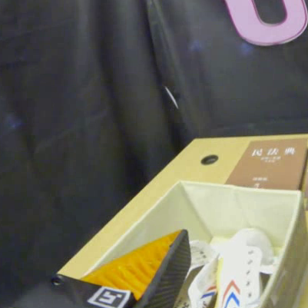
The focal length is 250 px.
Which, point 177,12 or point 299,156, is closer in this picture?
point 299,156

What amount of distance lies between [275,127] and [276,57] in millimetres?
324

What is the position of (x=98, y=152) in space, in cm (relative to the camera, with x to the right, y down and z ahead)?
(-21.4, -0.4, 93.5)

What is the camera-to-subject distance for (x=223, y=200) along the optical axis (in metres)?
0.33

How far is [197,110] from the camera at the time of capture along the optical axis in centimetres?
108.0

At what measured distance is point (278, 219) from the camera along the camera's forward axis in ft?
0.94

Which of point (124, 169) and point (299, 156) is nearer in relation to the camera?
point (299, 156)

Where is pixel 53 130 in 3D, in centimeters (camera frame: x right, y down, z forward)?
(-35.6, -8.0, 82.0)

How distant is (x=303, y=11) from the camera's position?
22.87 inches

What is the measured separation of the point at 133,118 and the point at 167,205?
2.392 feet

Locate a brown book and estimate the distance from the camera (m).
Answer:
(269, 166), 0.525 m

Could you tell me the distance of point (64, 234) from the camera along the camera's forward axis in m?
0.82

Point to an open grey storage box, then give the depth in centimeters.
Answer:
(287,283), 20.3 centimeters

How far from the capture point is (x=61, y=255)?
2.608 feet

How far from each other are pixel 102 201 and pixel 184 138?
0.52 m

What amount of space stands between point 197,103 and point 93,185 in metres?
0.58

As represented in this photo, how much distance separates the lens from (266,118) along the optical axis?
2.990 feet

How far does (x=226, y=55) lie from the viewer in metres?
0.88

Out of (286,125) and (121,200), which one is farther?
(121,200)
